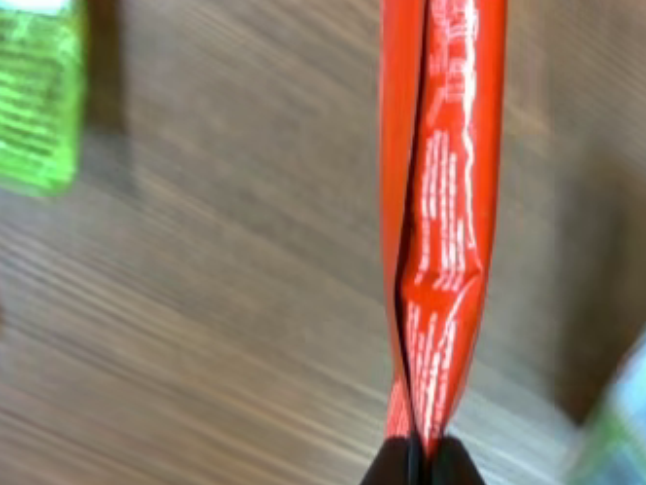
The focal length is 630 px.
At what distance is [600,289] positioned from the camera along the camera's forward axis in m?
0.243

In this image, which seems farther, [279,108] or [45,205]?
[45,205]

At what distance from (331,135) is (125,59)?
75mm

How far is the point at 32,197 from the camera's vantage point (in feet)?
0.826

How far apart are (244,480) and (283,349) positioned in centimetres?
6.8

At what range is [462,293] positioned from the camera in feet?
0.273

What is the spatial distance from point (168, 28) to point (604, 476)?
0.722 ft

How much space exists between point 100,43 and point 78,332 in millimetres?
113

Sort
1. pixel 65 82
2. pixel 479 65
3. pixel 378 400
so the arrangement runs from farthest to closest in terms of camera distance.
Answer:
pixel 378 400
pixel 65 82
pixel 479 65

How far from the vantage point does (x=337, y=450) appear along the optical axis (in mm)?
280

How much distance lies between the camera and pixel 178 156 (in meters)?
0.241

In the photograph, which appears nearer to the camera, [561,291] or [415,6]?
[415,6]

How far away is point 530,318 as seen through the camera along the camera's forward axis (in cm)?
25.0

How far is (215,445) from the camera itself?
284 millimetres

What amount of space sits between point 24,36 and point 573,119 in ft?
0.606

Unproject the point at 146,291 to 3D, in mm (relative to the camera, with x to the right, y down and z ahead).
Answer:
(-67, 19, 261)

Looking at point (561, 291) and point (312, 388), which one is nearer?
point (561, 291)

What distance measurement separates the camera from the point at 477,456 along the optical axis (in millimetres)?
276

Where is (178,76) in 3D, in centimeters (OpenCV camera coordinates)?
(-5.0, -5.8, 23.1)

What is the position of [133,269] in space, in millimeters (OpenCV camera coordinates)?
(-72, 10, 258)

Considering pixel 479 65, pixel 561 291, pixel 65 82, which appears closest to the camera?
pixel 479 65

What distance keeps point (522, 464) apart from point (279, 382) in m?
0.115

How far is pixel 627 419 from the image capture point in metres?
0.211
